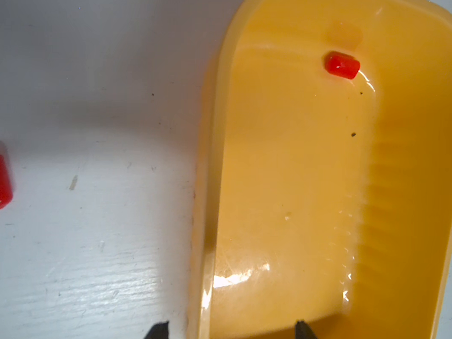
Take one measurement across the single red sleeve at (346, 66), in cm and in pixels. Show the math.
Physical size ≈ 2.6 cm
Edge pixels: (324, 60), (359, 70)
Apparent size = √((359 − 324)² + (70 − 60)²) = 36 px
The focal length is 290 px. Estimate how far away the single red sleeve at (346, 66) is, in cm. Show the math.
Depth = focal length × physical size / apparent size = 290 × 2.6 / 36 = 20.9 cm
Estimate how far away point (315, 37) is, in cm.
17.7
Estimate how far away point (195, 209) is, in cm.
17.4
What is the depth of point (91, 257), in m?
0.164
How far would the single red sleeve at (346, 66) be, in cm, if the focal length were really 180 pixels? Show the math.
Depth = focal length × physical size / apparent size = 180 × 2.6 / 36 = 13.0 cm
